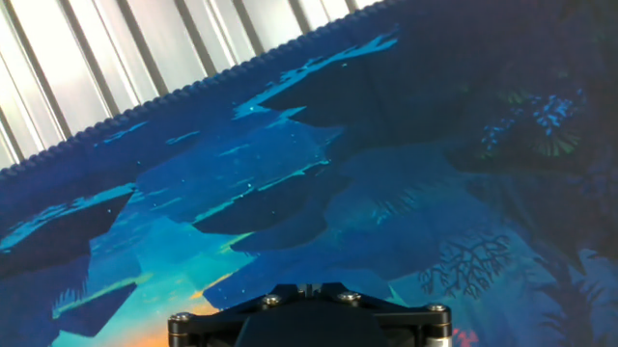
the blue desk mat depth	34 cm.
